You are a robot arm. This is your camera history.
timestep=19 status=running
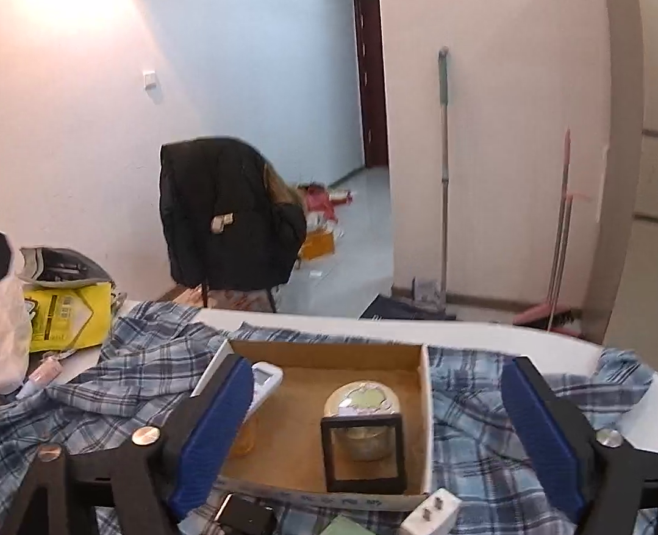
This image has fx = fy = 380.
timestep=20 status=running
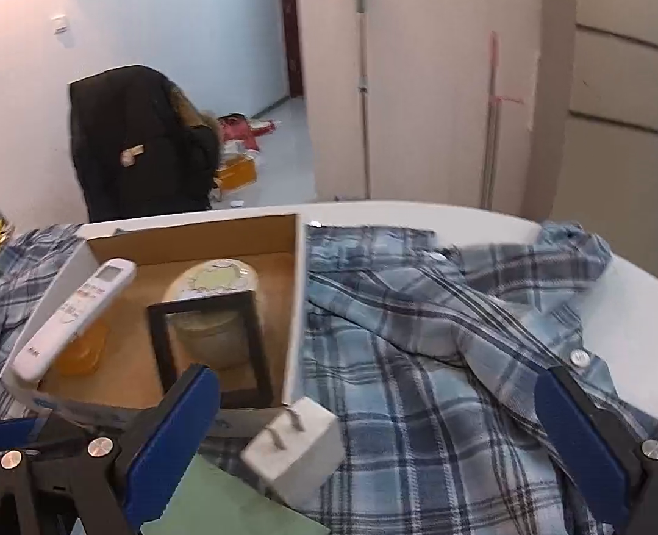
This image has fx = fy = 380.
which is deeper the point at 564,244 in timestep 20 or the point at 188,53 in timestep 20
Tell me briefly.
The point at 188,53 in timestep 20 is the farther one.
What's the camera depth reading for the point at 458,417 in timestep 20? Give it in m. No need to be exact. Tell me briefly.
0.2 m, roughly.
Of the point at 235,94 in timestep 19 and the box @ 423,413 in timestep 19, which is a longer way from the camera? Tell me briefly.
The point at 235,94 in timestep 19, I'd say.
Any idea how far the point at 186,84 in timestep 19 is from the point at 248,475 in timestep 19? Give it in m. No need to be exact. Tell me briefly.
Close to 2.3 m.
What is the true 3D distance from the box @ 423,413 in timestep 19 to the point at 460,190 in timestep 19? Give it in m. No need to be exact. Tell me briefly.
Straight line: 1.3 m.
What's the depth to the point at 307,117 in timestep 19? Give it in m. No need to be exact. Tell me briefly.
It's about 3.2 m away.
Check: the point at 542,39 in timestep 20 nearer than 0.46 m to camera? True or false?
False.
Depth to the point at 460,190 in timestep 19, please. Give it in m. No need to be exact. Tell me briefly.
The camera is 1.5 m from the point at 460,190 in timestep 19.
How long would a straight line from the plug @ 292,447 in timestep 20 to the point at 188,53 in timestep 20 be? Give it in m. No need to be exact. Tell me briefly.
I'd say 2.9 m.
